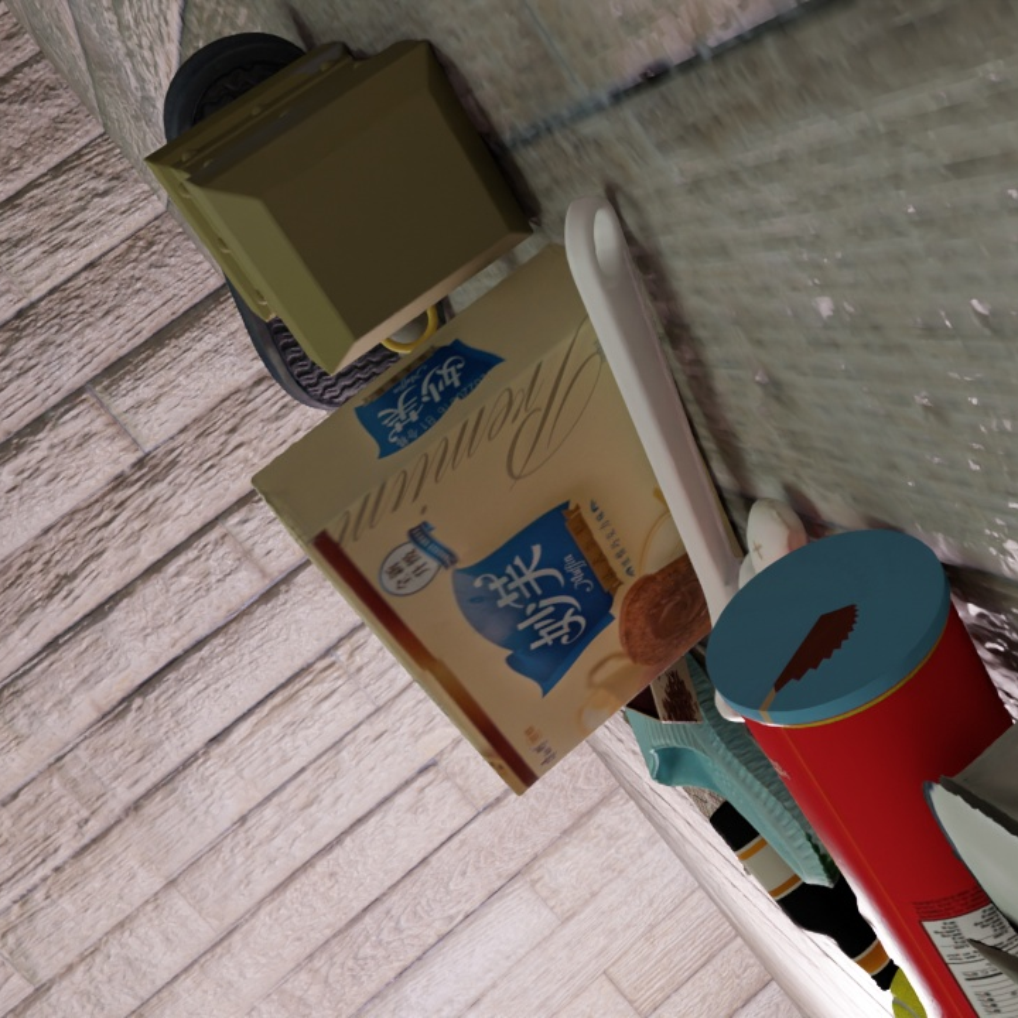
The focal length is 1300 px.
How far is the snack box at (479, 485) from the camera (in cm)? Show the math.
Edges: (399, 362), (654, 680)
Real span ≈ 17.4 cm
Apparent span = √((654 - 399)² + (680 - 362)²) = 408 px
Depth = focal length · real span / apparent span = 1300 · 17.4 / 408 = 55.4 cm
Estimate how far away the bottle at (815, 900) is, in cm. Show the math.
Edges: (715, 831), (899, 969)
Real span ≈ 17.5 cm
Apparent span = √((899 - 715)² + (969 - 831)²) = 230 px
Depth = focal length · real span / apparent span = 1300 · 17.5 / 230 = 98.9 cm
